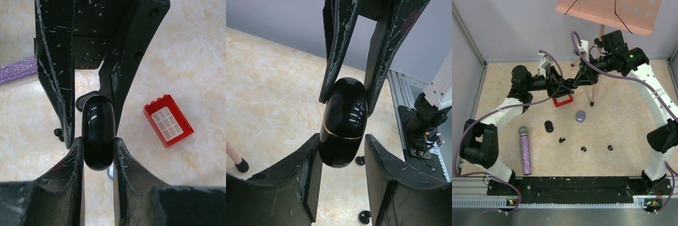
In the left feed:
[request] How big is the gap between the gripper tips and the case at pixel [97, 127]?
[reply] It measures 0.020 metres.
